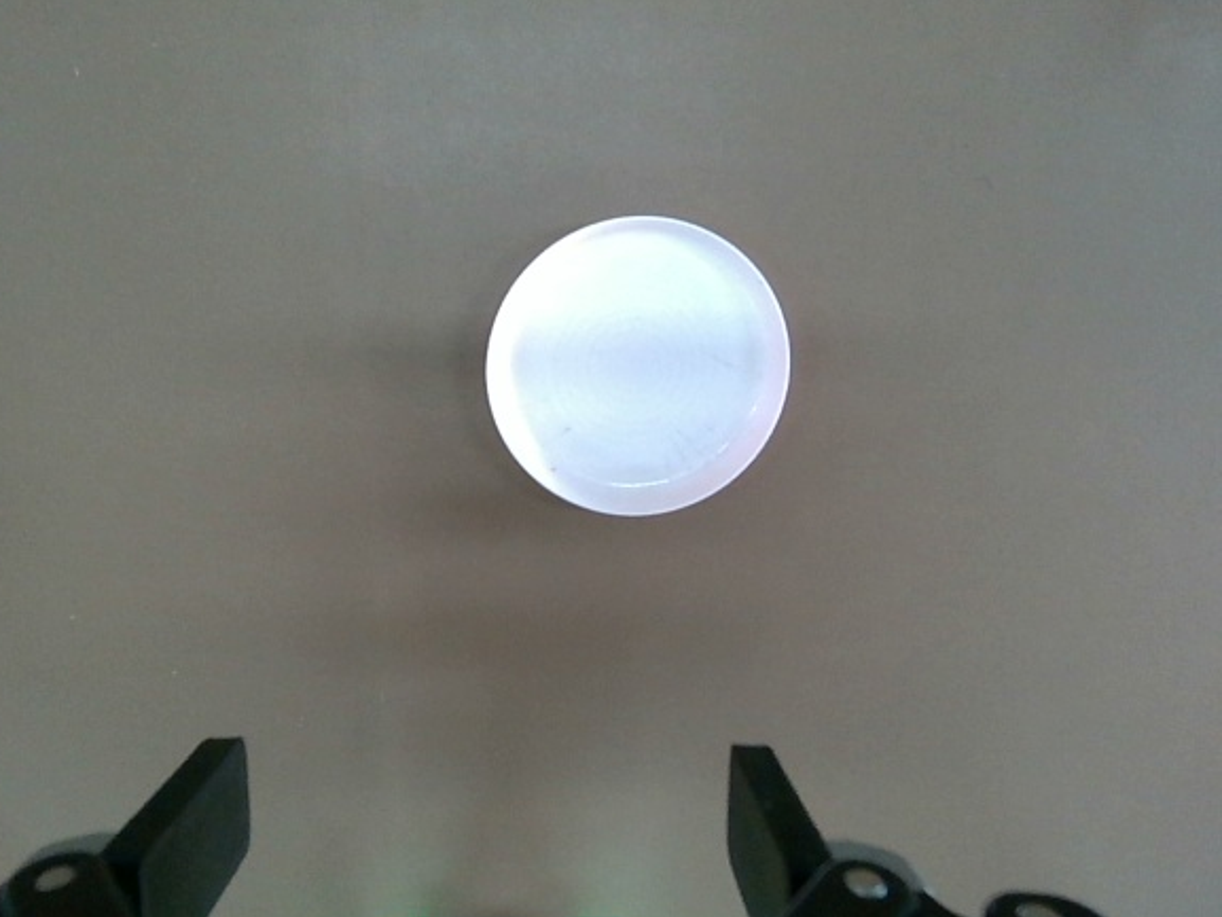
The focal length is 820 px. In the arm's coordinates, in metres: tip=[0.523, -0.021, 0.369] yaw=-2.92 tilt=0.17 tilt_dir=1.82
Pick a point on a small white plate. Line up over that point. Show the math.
Small white plate: pixel (640, 335)
Spot straight below the gripper: (523, 396)
Gap right in the image ≈ 0.073 m
Gap up in the image ≈ 0.037 m
Image right, in the arm's axes = (cos(yaw), sin(yaw)) = (cos(-2.92), sin(-2.92)) = (-0.976, -0.220)
Image up, in the arm's axes = (-sin(yaw), cos(yaw)) = (0.220, -0.976)
Move = gap right × image right + gap up × image up = 0.073 × (-0.976, -0.220) + 0.037 × (0.220, -0.976) = (-0.063, -0.052) m
Goal = tip + move = (0.523, -0.021) + (-0.063, -0.052) = (0.460, -0.073) m
Distance to move = √((-0.063)² + (-0.052)²) = 0.082 m
Already lined up (within 0.02 m)? 0.082 ≥ 0.02, so no
